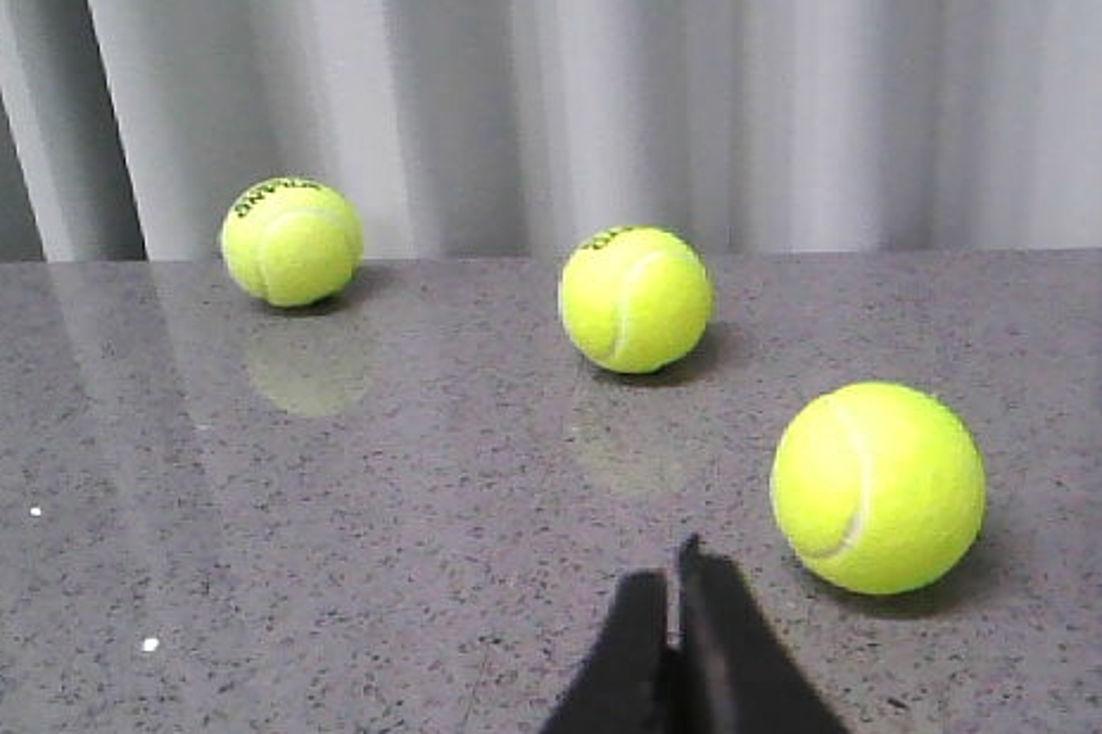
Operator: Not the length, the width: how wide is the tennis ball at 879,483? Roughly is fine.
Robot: Maybe 7 cm.
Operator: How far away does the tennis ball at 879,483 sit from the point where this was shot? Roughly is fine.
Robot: Roughly 35 cm from the viewpoint.
